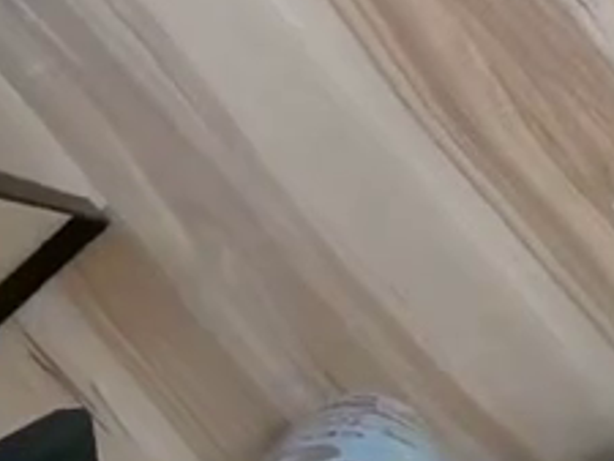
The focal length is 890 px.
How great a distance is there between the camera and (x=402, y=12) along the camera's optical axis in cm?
31.1

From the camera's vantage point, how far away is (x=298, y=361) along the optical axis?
306 millimetres

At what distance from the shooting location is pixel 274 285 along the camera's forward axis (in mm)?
309

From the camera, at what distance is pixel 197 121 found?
12.41 inches

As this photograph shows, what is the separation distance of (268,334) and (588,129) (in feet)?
0.430

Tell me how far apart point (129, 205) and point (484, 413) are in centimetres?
14.3

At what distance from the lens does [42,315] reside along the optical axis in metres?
0.315

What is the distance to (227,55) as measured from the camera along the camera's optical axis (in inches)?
12.43

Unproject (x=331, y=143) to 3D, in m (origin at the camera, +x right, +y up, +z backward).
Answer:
(0.009, 0.030, -0.310)

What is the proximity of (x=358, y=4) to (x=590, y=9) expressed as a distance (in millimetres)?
80

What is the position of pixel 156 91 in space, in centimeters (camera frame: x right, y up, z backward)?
(-5.2, 4.8, -31.7)

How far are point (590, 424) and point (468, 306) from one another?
0.192 feet

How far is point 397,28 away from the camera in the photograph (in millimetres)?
311

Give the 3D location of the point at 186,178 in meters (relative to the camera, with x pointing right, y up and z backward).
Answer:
(-0.041, 0.018, -0.314)

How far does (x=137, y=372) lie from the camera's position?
0.311 m

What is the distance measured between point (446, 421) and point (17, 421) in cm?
15.0

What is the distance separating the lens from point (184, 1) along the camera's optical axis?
31.9cm

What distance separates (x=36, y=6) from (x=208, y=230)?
0.100 meters
